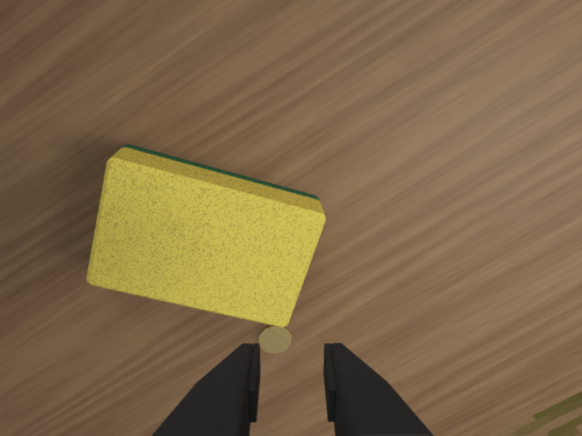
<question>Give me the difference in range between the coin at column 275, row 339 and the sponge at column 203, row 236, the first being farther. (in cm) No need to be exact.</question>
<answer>about 6 cm</answer>
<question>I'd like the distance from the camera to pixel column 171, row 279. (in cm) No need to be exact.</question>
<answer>about 24 cm</answer>
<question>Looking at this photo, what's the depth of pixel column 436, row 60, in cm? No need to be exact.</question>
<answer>about 24 cm</answer>
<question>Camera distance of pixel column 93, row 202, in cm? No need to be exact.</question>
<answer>about 26 cm</answer>
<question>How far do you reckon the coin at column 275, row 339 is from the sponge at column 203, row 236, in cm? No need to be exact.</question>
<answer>about 10 cm</answer>
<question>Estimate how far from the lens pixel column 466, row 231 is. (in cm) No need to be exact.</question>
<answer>about 28 cm</answer>
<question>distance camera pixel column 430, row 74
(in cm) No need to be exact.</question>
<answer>about 24 cm</answer>
